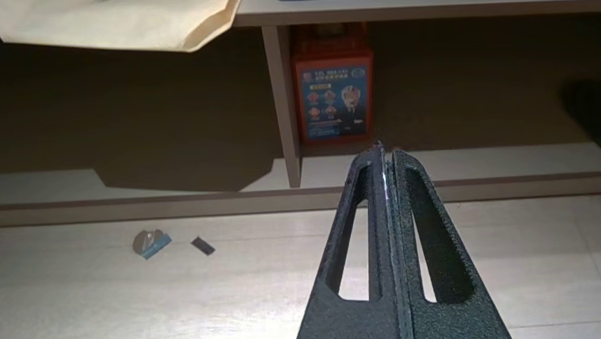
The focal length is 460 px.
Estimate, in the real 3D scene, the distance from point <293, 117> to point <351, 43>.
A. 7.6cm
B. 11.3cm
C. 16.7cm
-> C. 16.7cm
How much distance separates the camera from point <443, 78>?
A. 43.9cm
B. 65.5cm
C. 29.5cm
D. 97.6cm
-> D. 97.6cm
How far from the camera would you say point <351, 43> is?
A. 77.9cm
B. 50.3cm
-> A. 77.9cm
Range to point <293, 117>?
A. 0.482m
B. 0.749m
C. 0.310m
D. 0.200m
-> B. 0.749m
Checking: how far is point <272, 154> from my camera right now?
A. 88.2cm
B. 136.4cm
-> A. 88.2cm
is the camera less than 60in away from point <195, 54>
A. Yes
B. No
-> A. Yes
